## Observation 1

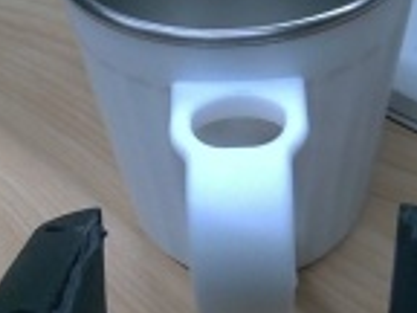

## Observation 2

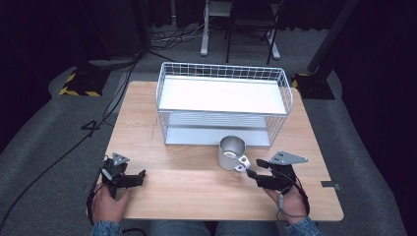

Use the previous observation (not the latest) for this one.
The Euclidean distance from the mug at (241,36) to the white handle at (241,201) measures 31 mm.
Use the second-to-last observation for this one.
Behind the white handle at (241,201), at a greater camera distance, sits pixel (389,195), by 104 mm.
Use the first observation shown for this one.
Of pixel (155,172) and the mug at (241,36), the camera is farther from pixel (155,172).
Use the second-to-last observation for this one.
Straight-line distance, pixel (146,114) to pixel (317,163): 43 mm.
